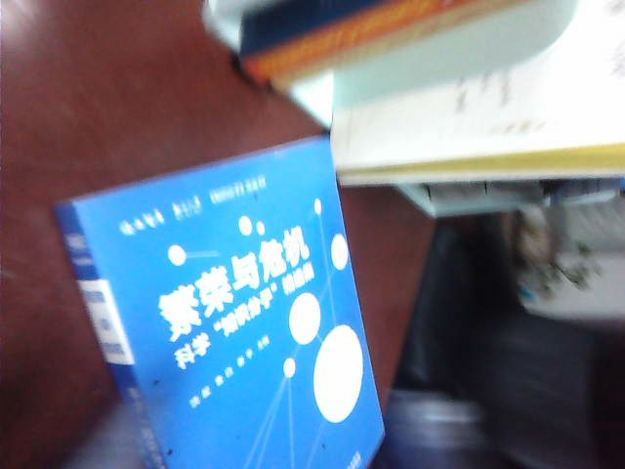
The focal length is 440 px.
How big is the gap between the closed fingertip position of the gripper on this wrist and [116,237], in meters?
0.108

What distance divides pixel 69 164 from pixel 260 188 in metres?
0.093

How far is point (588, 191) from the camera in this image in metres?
0.381

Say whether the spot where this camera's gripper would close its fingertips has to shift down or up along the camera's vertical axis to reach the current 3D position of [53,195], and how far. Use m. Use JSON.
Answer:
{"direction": "up", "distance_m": 0.053}

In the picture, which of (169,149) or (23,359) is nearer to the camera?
(23,359)

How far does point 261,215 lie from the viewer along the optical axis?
0.240m

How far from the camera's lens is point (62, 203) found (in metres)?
0.171

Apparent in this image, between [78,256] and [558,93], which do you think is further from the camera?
[558,93]

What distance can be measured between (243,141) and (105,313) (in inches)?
5.13

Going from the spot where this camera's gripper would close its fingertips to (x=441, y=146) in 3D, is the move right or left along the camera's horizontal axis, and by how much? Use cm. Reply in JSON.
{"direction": "right", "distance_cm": 8.7}

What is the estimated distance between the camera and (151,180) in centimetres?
20.6

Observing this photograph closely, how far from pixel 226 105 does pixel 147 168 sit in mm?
69

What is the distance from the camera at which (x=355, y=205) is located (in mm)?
375

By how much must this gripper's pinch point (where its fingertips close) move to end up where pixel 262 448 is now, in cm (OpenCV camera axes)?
(-2.1, 7.3, 13.7)

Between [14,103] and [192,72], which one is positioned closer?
[14,103]

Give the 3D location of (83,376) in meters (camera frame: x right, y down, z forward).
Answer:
(-0.092, 0.055, 0.173)

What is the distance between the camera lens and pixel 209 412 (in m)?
0.203

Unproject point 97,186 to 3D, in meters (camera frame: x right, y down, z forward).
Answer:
(-0.092, -0.020, 0.183)

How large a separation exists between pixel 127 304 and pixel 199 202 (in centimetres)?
5.6

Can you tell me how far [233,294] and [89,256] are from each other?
0.073 metres

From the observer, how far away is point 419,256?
19.86 inches

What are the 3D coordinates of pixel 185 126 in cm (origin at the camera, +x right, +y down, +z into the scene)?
(-6.9, -5.5, 22.5)

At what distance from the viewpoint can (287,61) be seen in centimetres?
24.3

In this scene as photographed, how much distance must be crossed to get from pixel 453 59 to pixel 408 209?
24.5cm

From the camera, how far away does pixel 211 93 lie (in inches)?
9.52
